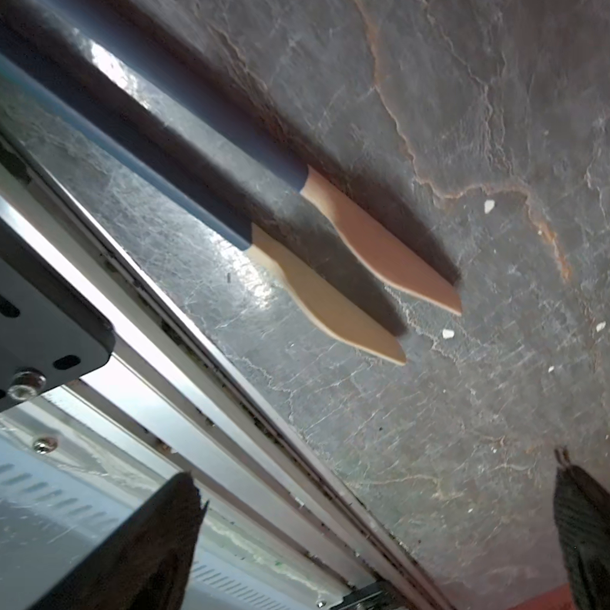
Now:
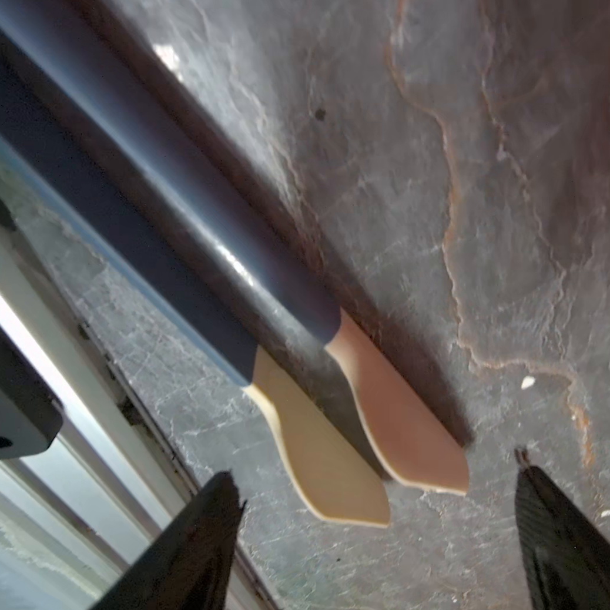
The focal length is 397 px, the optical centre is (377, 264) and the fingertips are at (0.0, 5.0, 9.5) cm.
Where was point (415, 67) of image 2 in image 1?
out of view
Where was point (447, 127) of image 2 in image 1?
out of view
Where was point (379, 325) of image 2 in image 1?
[347, 179]
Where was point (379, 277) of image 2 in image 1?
[333, 131]
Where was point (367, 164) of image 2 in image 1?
[291, 23]
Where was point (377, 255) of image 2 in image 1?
[325, 110]
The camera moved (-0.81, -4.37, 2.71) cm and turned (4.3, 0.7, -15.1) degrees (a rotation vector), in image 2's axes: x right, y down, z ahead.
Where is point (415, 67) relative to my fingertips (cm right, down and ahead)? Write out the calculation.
Same point in image 1: out of view, so can't triangulate
Depth by eye ≈ 9.6 cm
Right of the camera ≈ 0.9 cm
Down from the camera ≈ -4.5 cm
From the fingertips = (right, down, depth) - fingertips = (0.9, -4.5, 9.6) - (0.0, 5.0, 9.5) = (0.9, -9.5, 0.1) cm
Is that point where the fingertips would close? no
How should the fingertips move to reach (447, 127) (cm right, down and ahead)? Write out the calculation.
Same point in image 1: out of view, so can't triangulate
Depth by eye ≈ 10.5 cm
Right of the camera ≈ 1.8 cm
Down from the camera ≈ -3.4 cm
From the fingertips = (right, down, depth) - fingertips = (1.8, -3.4, 10.5) - (0.0, 5.0, 9.5) = (1.8, -8.4, 1.0) cm
Is that point where the fingertips would close? no
